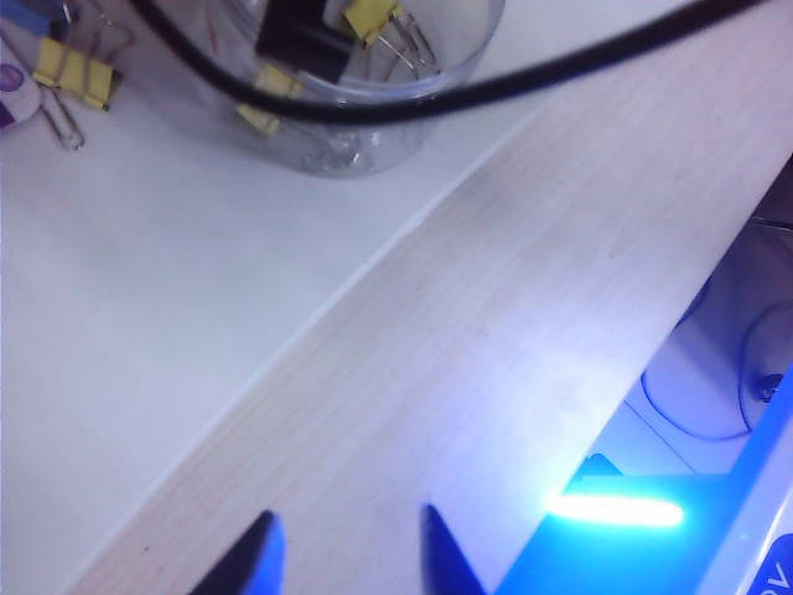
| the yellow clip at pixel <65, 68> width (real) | 0.6 in |
